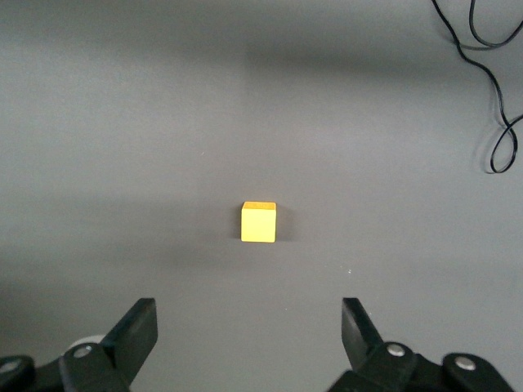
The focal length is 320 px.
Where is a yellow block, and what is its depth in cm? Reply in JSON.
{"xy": [257, 221], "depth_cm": 46.5}
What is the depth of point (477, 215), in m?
0.511
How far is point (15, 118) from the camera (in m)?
0.486
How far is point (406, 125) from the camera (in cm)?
48.4
